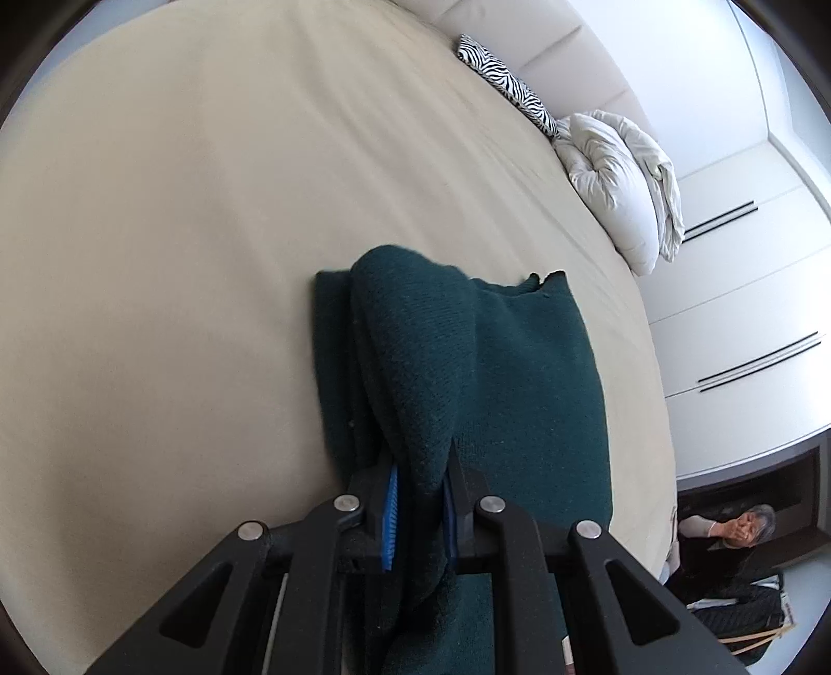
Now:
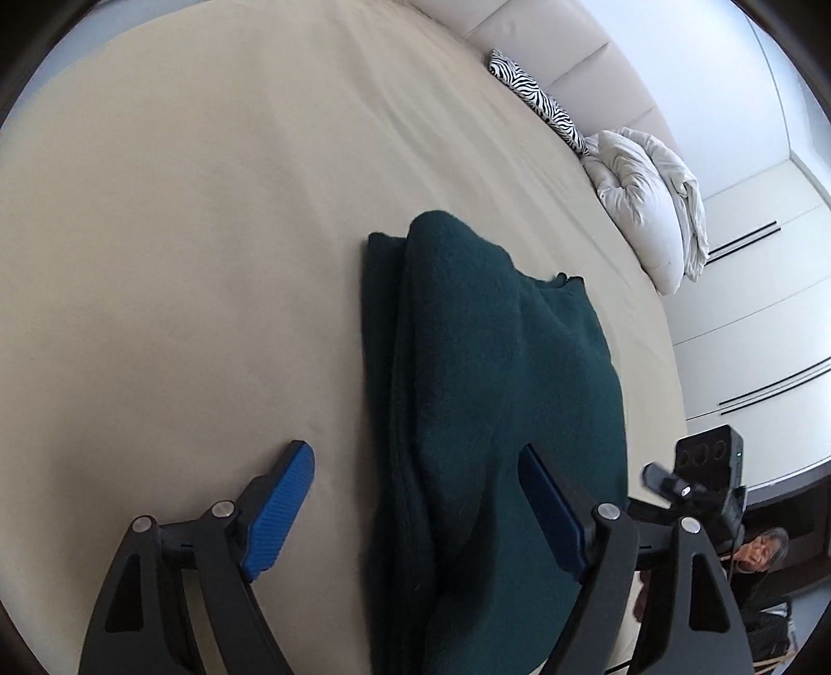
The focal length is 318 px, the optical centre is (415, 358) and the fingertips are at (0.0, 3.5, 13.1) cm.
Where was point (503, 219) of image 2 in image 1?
[466, 222]
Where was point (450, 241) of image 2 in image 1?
[402, 277]
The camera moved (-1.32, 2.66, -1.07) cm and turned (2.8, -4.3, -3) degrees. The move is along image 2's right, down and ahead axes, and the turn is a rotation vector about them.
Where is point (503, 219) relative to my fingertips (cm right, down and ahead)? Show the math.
Match in image 1: (466, 222)
Lens distortion: too large to triangulate
Estimated depth ≈ 27.2 cm
Right of the camera ≈ 8.3 cm
Down from the camera ≈ -13.2 cm
From the fingertips = (right, down, depth) − fingertips = (8.3, -13.2, 27.2) − (0.0, 3.5, 13.1) = (8.3, -16.7, 14.1) cm
If I closed now, would that point be between the fingertips? no
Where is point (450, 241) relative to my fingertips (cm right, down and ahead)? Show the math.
Match in image 1: (402, 277)
Lens distortion: too large to triangulate
Estimated depth ≈ 13.9 cm
Right of the camera ≈ 1.6 cm
Down from the camera ≈ -5.4 cm
From the fingertips = (right, down, depth) − fingertips = (1.6, -5.4, 13.9) − (0.0, 3.5, 13.1) = (1.6, -8.9, 0.8) cm
If I closed now, would that point be between the fingertips? no
